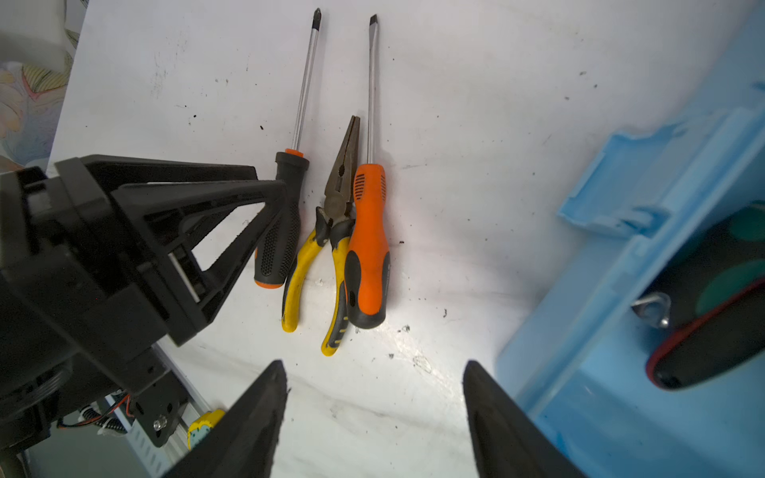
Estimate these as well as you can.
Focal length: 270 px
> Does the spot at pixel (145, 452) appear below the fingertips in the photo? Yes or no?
yes
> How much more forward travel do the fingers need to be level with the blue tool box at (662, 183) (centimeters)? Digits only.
2.4
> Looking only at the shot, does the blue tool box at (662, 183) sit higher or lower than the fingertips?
higher
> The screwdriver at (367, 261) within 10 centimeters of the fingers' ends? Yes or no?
yes
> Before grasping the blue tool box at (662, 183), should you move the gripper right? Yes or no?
yes
